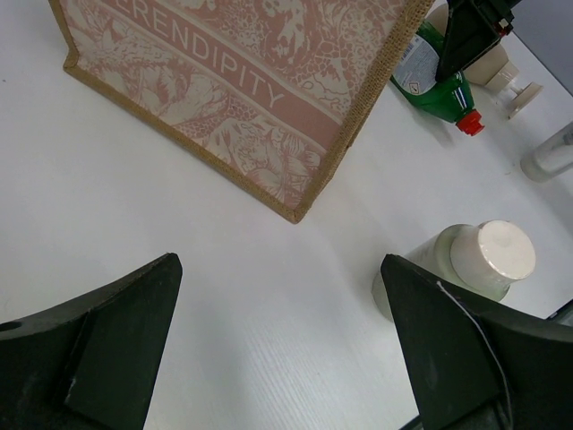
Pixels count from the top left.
For this image, determine the depth of the point at (312, 236).
39.3 centimetres

Where along the depth axis is the point at (413, 197), counting from the camera?
44.8 centimetres

Which is farther away in this picture, the point at (138, 406) or the point at (453, 267)?
the point at (453, 267)

Roughly how far is the point at (351, 299) from the point at (418, 59) in the actual scene?
33.7 centimetres

